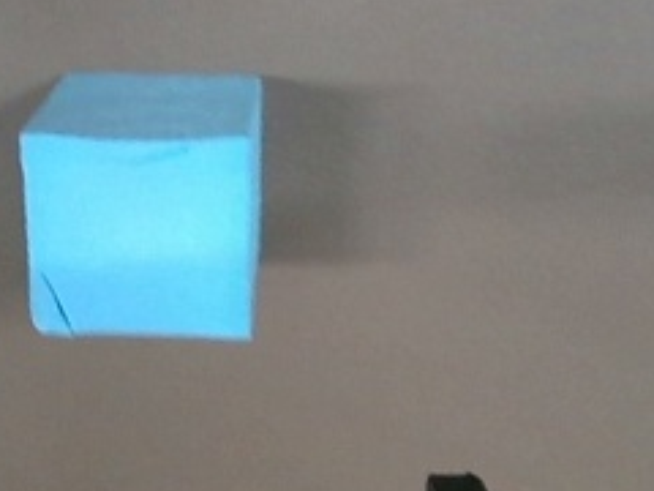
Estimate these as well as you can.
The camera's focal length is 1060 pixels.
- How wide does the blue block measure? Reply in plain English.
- It's about 6.0 centimeters across.
